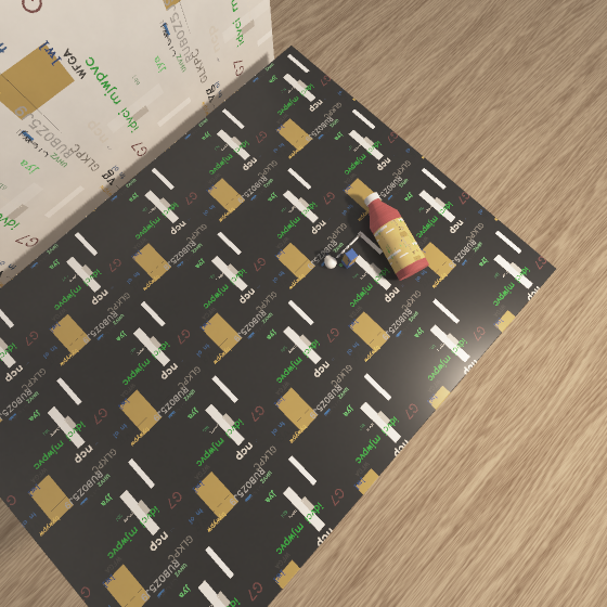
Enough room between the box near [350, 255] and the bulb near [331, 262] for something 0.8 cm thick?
yes
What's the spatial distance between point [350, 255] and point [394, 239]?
~8.8 cm
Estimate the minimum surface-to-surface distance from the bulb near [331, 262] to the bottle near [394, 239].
~9.0 cm
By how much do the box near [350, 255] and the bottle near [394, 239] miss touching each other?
~5.7 cm
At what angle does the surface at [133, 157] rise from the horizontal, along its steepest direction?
~90 deg
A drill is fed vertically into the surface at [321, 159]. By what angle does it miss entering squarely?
~0 deg
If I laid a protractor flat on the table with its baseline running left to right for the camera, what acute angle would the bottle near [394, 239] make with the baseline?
~63 deg
